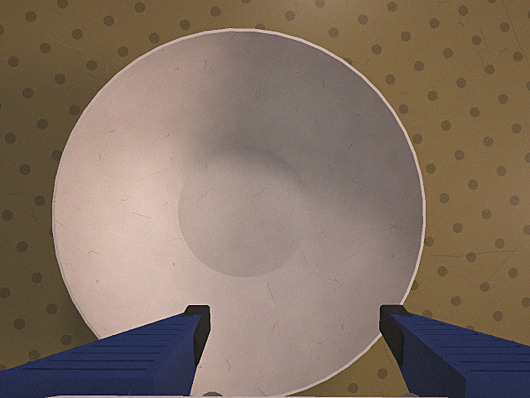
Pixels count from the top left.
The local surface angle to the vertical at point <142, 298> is 38 deg.
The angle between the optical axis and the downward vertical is 3 deg.
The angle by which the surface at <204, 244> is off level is 0 deg.
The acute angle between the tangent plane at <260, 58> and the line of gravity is 26 deg.
